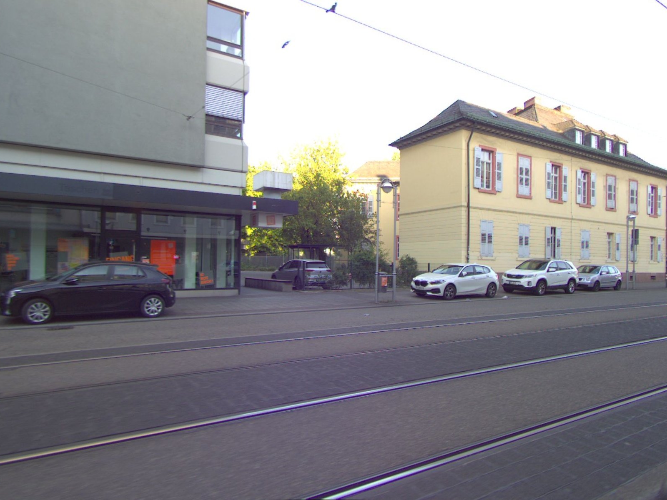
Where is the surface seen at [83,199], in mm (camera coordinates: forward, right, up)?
(13475, -8327, 1619)

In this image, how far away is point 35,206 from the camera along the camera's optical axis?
43.7ft

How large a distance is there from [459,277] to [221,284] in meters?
10.3

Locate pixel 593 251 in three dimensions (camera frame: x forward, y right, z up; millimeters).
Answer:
(30616, 19079, -148)

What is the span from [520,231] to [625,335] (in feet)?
63.5

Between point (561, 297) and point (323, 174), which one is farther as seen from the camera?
point (323, 174)

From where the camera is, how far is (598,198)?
31.1 metres

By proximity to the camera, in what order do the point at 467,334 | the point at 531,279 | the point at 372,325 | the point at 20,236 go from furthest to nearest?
the point at 531,279 → the point at 20,236 → the point at 372,325 → the point at 467,334

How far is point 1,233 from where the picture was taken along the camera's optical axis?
15.2m

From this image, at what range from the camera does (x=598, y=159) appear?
101 feet

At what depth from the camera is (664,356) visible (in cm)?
623

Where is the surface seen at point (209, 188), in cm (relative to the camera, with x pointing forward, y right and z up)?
(1611, -490, 235)

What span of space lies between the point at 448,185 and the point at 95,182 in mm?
18153

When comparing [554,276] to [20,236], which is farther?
[554,276]

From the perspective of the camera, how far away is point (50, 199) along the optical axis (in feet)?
43.8

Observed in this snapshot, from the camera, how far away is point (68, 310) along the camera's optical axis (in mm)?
9894

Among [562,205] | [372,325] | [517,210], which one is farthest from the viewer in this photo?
[562,205]

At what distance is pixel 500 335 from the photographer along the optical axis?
7.67 m

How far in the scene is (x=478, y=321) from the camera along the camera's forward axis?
365 inches

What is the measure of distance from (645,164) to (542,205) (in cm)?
1332

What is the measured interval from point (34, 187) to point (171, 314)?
17.8ft

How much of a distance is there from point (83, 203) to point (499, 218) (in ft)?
70.8

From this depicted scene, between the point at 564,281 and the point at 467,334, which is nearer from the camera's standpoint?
the point at 467,334
